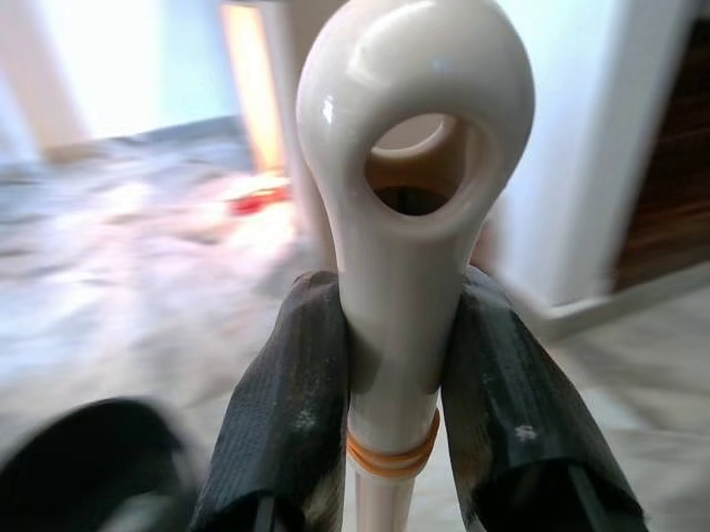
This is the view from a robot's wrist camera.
Input: How far away does the cream broom handle at pixel (394, 333) sit from the point where this was shot in cm? Roughly is fine. Don't use digits.
Output: eight centimetres
Input: I need the actual distance from the cream broom handle at pixel (394, 333) to the spot at (449, 159), not the on-screen one. [cm] Roughly is fine. Don't use digits.
Output: three centimetres
Input: Need depth of the spot at (449, 159) from the camera. [cm] Roughly is fine. Don't use digits.
Output: seven centimetres
Input: How far off is the spot at (588, 28) from the spot at (415, 193) in cm? Roughly is fine. Don't use digits.
Output: ninety-four centimetres
Input: Who's closer to the camera, the spot at (366, 507) or the spot at (489, 339)?
Output: the spot at (489, 339)
Input: Estimate the real-world distance between the spot at (419, 298) and the spot at (668, 468). [cm] Roughly is fine. Don't use digits.
Output: one hundred centimetres
